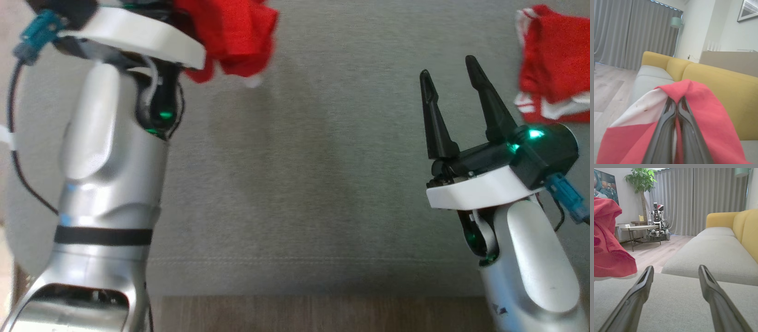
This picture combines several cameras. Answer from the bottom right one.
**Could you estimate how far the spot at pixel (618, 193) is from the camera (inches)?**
Around 111.9 inches.

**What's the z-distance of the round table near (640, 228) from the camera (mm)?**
Around 2157 millimeters.

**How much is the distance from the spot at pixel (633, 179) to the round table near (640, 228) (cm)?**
Around 190.2 centimeters.

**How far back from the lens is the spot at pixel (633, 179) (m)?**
Around 3.186 meters.

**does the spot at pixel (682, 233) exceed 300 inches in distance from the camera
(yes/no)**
No.

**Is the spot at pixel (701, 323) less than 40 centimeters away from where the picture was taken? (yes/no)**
Yes.

